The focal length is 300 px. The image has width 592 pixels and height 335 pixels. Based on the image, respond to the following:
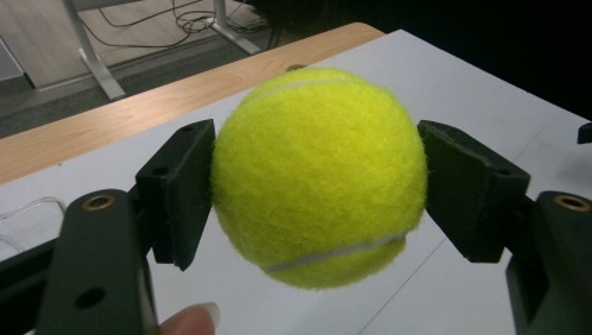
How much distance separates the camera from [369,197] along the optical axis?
0.08 m

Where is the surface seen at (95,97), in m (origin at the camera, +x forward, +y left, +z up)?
(1.436, 0.956, 0.337)

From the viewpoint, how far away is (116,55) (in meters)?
1.69

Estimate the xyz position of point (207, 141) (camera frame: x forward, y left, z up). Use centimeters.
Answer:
(10.1, 2.9, 0.9)

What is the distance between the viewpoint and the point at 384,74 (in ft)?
1.56

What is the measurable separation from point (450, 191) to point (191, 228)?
0.08 metres

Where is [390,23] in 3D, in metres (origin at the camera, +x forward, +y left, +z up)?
(1.340, -0.419, 0.642)

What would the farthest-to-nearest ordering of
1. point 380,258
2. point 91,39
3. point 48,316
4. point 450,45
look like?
point 91,39, point 450,45, point 380,258, point 48,316

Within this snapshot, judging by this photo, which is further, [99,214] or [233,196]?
[233,196]

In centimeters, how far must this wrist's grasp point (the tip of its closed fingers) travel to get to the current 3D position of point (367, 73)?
40.7

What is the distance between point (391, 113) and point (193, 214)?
2.57 inches

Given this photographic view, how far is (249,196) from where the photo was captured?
8.6cm

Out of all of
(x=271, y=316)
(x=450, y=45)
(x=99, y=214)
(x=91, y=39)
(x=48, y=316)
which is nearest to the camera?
(x=48, y=316)

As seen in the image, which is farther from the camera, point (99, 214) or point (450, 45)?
point (450, 45)

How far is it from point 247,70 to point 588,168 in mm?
484

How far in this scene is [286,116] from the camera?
0.08 meters

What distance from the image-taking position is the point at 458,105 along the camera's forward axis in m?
0.44

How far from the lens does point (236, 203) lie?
0.09 metres

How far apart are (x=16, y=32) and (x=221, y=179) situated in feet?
7.95

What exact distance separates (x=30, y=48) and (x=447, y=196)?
2273 mm

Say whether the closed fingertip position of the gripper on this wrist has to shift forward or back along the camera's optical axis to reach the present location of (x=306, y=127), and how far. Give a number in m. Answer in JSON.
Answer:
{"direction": "back", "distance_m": 0.026}

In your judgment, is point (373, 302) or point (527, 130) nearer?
point (373, 302)

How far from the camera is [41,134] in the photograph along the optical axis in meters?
0.36

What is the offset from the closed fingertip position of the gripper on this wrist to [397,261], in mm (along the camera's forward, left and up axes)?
(156, -84, -87)

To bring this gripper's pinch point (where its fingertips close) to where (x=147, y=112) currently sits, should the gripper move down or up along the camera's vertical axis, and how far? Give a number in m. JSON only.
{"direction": "up", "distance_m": 0.069}

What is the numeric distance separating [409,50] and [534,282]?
546 mm

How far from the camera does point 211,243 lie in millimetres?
259
